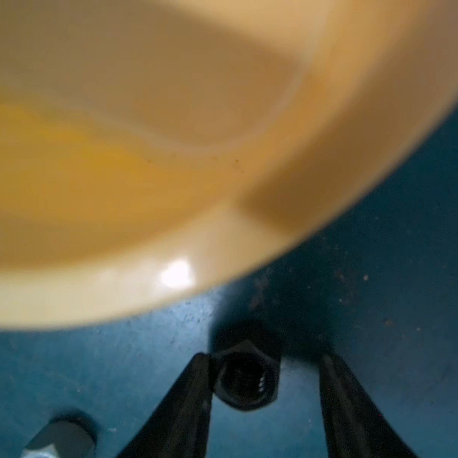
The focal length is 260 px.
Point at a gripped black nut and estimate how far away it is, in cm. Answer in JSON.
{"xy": [246, 349], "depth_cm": 8.5}
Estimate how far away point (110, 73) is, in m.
0.081
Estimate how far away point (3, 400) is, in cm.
11.5
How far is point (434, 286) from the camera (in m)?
0.088
